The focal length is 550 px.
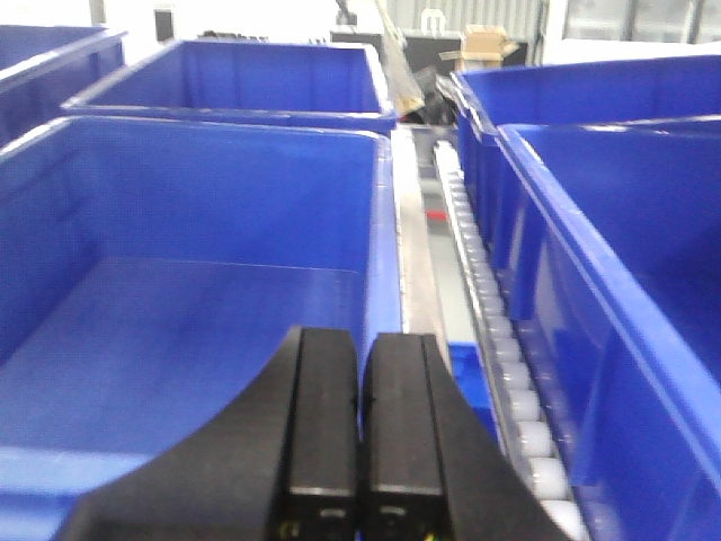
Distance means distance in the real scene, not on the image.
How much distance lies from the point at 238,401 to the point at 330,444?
0.017 metres

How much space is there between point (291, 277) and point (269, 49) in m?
0.560

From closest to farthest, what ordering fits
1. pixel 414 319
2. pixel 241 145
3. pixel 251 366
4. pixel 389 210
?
1. pixel 389 210
2. pixel 251 366
3. pixel 414 319
4. pixel 241 145

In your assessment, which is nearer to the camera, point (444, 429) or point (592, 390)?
point (444, 429)

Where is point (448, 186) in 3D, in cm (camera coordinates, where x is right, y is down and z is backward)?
(16.3, -9.7, -91.0)

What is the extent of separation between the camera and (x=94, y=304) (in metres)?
0.548

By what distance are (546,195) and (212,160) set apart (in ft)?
1.068

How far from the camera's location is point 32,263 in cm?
49.7

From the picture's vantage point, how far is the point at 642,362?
0.878 feet

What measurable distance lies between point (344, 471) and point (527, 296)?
47.4cm

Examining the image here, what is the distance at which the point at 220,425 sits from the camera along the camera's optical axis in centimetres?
8.4

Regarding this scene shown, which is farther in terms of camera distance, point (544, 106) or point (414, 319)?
point (544, 106)

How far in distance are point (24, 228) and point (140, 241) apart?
140 mm

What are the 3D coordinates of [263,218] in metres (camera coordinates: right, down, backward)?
(-0.092, -0.030, -0.595)

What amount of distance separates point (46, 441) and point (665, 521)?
392 millimetres

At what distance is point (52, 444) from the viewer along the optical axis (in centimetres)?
40.1

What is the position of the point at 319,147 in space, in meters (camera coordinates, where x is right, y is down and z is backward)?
(-0.029, -0.099, -0.557)

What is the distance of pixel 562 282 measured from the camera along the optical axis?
420 mm

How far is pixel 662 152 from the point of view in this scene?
58.8 cm

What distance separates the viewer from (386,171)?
0.465 meters

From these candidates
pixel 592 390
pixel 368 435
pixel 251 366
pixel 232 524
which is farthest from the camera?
pixel 251 366

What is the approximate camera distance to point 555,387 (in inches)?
17.57
